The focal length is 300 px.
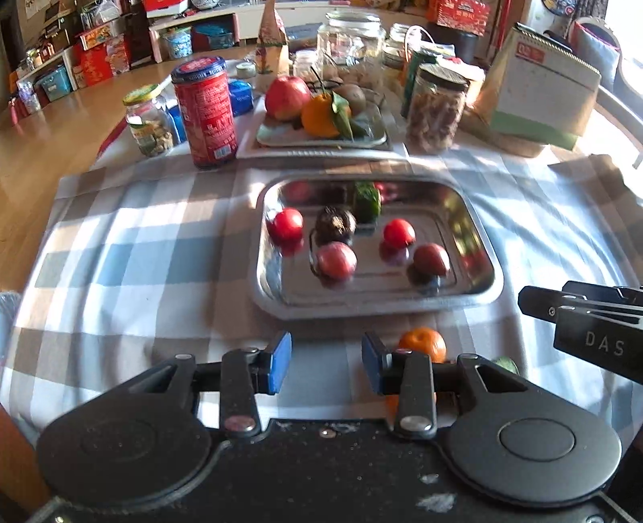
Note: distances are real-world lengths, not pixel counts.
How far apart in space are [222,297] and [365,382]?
158mm

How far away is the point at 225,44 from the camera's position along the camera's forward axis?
172.9 cm

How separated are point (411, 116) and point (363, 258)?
26.5cm

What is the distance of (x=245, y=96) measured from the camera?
0.471 m

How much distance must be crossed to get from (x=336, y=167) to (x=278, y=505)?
40.7 cm

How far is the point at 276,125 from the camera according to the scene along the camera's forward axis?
0.429m

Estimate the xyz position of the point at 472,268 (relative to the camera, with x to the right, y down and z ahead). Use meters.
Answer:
(0.157, 0.005, 0.304)

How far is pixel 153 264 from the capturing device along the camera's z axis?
0.993ft

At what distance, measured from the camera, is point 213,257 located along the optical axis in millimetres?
311

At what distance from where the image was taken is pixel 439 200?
355 mm

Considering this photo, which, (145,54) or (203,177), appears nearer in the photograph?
(203,177)

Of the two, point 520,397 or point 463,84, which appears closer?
point 520,397

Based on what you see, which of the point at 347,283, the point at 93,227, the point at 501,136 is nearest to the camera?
the point at 347,283

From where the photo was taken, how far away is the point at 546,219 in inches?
14.64

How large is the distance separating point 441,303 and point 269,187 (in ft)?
0.732

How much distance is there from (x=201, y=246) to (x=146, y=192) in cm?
15.7

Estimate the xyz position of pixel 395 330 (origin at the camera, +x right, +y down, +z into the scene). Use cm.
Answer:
(6.2, 6.2, 27.1)

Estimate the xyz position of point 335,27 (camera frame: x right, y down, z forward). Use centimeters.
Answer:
(1.2, -44.3, 43.4)

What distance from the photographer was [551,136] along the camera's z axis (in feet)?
1.438

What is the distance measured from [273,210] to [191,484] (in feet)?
1.011

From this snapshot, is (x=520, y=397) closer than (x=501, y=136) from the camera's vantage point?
Yes

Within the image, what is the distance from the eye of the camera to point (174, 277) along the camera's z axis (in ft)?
0.965

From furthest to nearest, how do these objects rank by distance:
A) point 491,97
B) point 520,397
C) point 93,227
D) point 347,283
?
point 491,97, point 93,227, point 347,283, point 520,397
